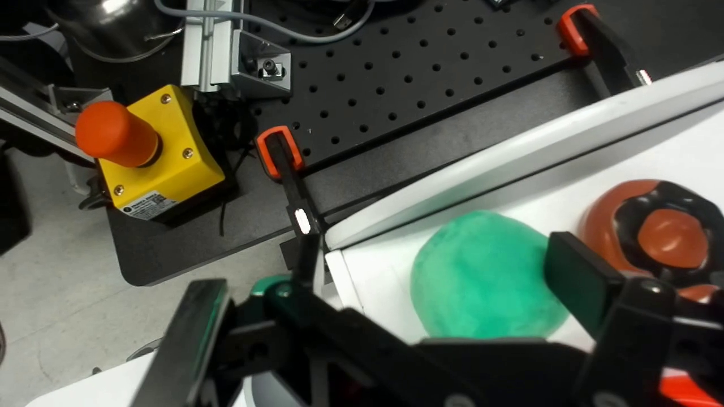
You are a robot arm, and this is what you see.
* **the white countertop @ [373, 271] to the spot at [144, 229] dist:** 23 centimeters
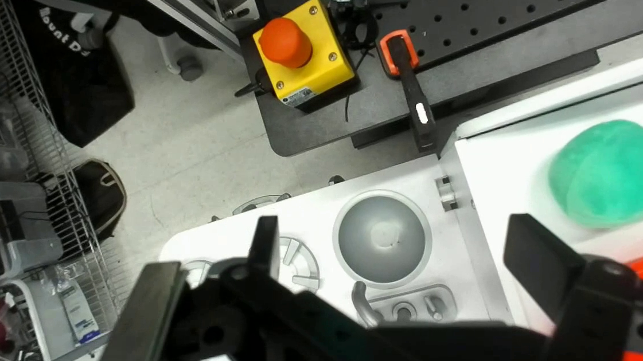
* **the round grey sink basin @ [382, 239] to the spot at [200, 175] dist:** 76 centimeters
